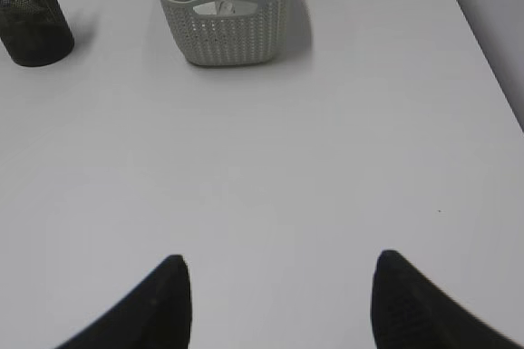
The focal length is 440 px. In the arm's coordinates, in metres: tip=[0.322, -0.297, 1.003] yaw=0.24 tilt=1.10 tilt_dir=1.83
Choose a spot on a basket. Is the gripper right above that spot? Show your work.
Basket: at (220, 29)
Spot straight below the gripper: below the picture
Error right in the picture ~ -0.068 m
Error up in the picture ~ 0.390 m
Picture right, in the arm's axes = (cos(yaw), sin(yaw)) = (cos(0.24), sin(0.24)) = (0.971, 0.238)
Picture up, in the arm's axes = (-sin(yaw), cos(yaw)) = (-0.238, 0.971)
Move = error right * picture right + error up * picture up = -0.068 * (0.971, 0.238) + 0.390 * (-0.238, 0.971) = (-0.159, 0.363) m
Target = tip + move = (0.322, -0.297) + (-0.159, 0.363) = (0.163, 0.066) m
Length of the move = sqrt((-0.159)**2 + 0.363**2) = 0.396 m
Lined up (within 0.02 m)? 0.396 >= 0.02, so no
